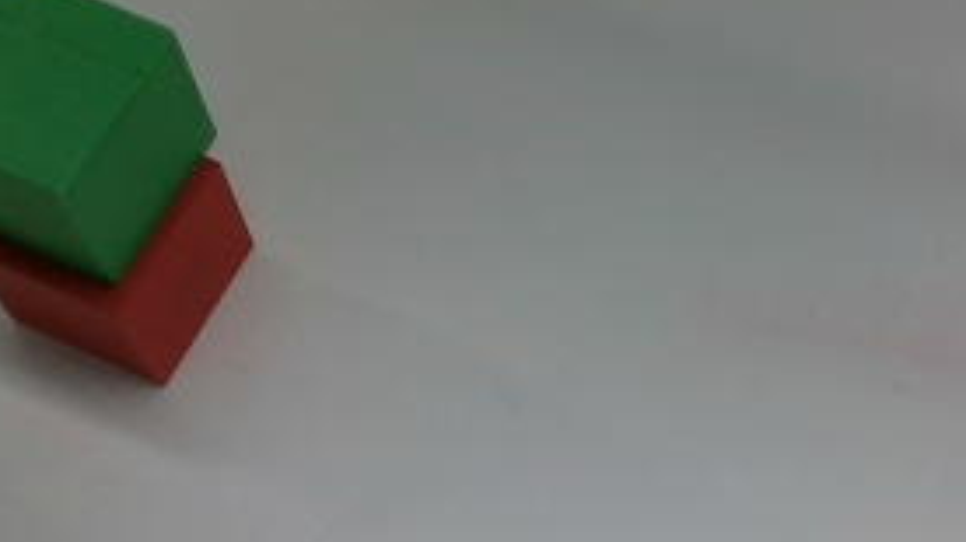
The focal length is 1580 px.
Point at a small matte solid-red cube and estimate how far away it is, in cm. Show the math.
Pixel: (131, 319)
Opposite edges: (15, 318), (245, 255)
Size in pixels = √((245 - 15)² + (318 - 255)²) = 238 px
Physical size ≈ 6.5 cm
Depth = focal length × physical size / size in pixels = 1580 × 6.5 / 238 = 43.2 cm
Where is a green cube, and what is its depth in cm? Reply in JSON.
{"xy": [43, 113], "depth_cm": 38.1}
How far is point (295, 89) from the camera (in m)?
0.493
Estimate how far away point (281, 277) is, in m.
0.462
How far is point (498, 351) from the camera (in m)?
0.451
